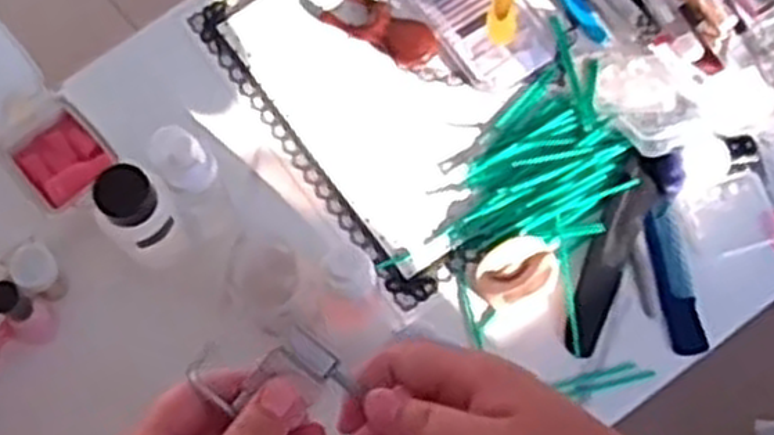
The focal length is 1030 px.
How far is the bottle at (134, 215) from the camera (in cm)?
69.1
